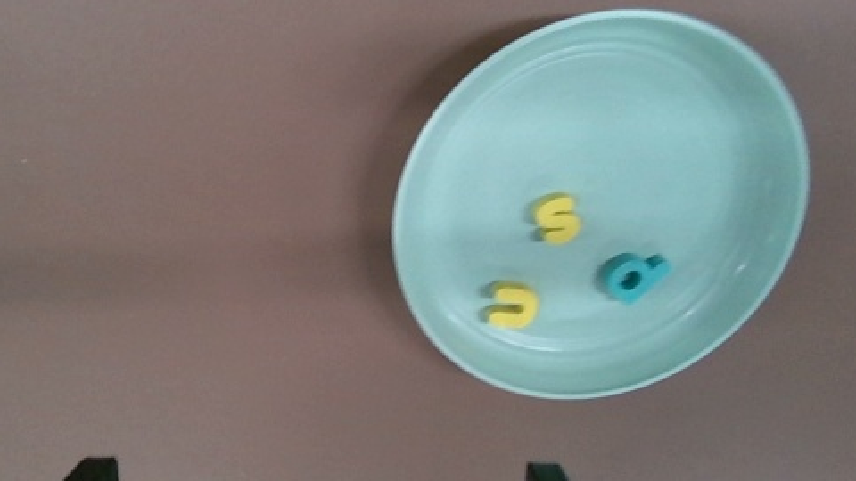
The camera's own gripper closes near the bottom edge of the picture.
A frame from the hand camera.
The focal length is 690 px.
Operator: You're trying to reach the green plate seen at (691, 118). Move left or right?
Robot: For the green plate seen at (691, 118), it's right.
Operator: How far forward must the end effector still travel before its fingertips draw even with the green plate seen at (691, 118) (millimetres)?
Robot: I'd say 177 millimetres.
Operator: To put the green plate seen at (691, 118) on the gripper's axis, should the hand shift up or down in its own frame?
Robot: It's up.
